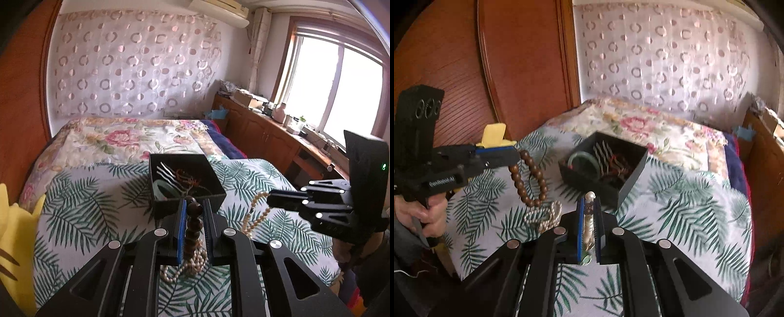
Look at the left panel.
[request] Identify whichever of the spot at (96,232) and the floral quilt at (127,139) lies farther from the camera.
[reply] the floral quilt at (127,139)
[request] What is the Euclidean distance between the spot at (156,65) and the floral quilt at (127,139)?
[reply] 122.5 cm
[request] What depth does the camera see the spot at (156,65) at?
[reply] 155.5 cm
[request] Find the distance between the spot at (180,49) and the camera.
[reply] 151.1 cm
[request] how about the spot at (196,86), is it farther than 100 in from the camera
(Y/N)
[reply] N
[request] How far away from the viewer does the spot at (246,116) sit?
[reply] 164.2 cm
